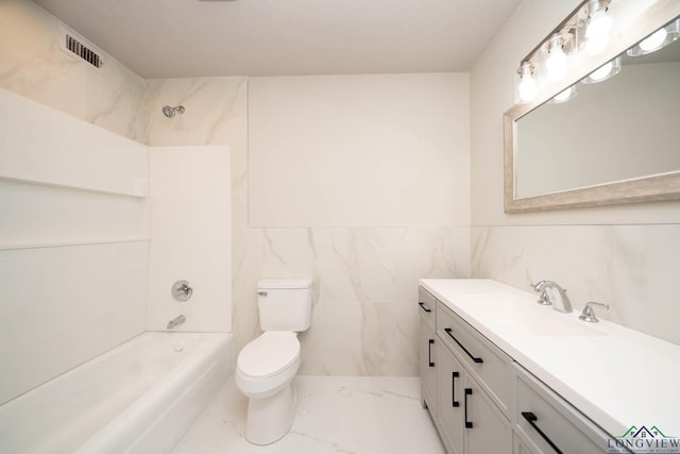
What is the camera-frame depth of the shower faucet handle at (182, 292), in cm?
198.3
